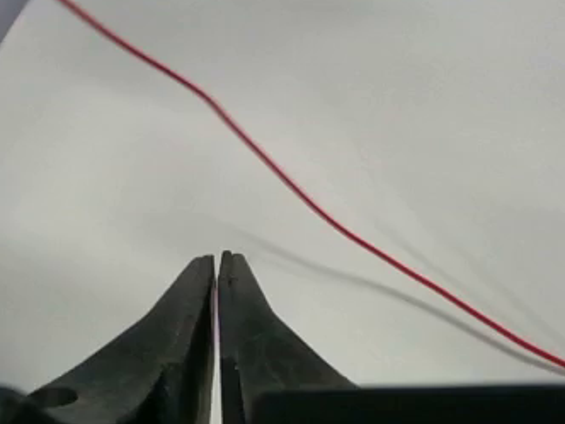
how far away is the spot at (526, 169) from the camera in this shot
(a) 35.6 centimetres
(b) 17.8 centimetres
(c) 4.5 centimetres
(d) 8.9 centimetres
(a) 35.6 centimetres

